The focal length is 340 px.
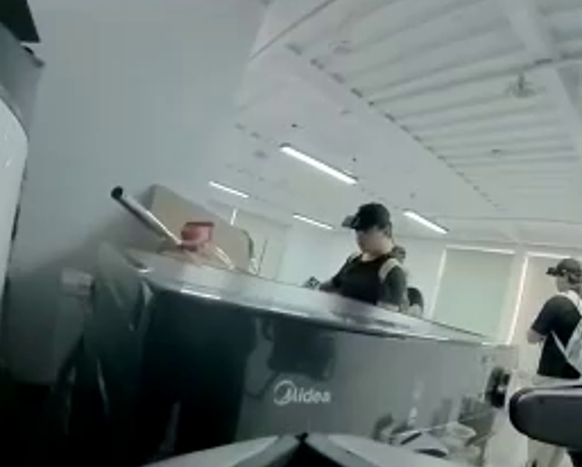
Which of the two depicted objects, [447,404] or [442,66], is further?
[442,66]

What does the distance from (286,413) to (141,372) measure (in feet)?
0.309

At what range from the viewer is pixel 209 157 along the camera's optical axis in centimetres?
172.6

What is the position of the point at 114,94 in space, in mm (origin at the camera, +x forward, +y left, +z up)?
(1391, 777, 630)

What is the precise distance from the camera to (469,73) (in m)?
2.322

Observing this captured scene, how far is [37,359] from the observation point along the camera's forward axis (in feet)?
4.177

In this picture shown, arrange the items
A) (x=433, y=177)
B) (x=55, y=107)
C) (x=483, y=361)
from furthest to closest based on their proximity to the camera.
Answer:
(x=433, y=177) → (x=55, y=107) → (x=483, y=361)

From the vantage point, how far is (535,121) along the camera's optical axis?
2.517m

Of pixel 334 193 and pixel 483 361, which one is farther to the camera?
pixel 334 193

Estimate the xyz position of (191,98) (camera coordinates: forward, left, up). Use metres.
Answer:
(1.619, 0.488, 0.670)

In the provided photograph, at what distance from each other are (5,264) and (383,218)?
167.1 centimetres

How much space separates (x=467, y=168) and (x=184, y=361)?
4.294m

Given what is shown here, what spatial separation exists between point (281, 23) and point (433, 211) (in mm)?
4110

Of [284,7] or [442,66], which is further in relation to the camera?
[442,66]

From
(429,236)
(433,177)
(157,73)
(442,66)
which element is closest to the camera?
(157,73)

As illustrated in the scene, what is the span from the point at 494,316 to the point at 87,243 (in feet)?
17.662

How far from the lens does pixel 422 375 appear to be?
0.934 feet

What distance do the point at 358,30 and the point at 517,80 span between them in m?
1.123

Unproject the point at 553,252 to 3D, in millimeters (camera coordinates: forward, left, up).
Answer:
(4582, -4146, -213)

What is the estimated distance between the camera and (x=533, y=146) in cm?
286.9

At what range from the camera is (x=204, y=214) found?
5.440ft

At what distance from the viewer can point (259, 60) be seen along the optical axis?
254.9 cm

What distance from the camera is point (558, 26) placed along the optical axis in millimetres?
1613
